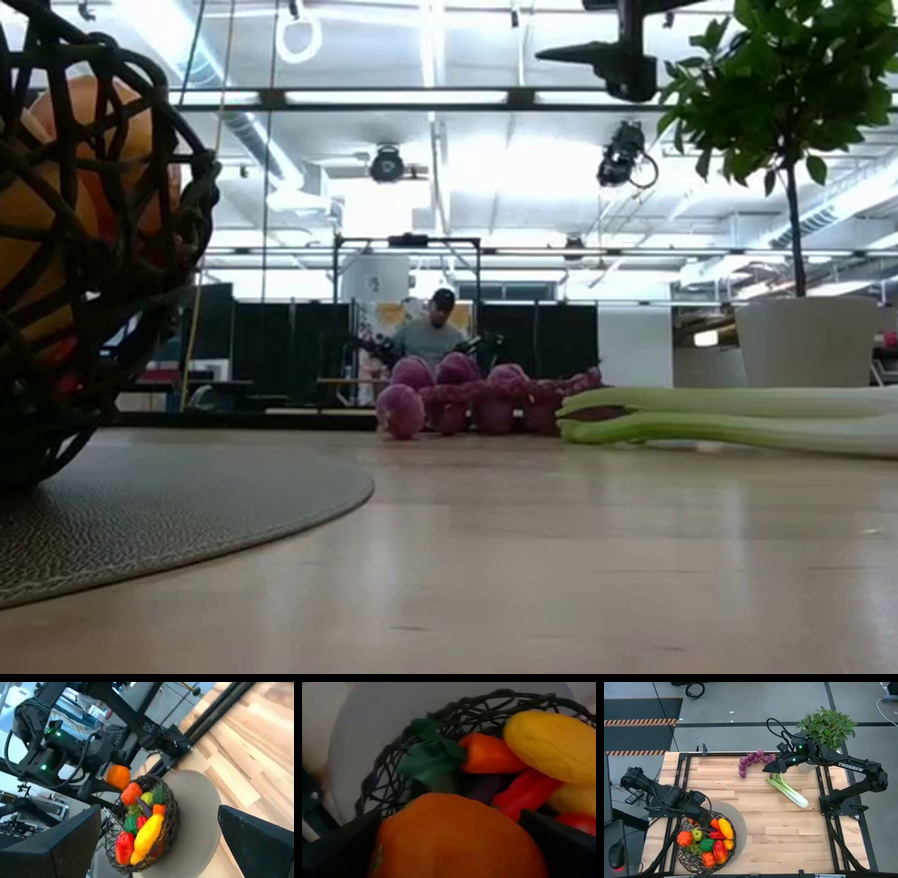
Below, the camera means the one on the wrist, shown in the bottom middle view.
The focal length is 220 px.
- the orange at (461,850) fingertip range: 3.9 cm
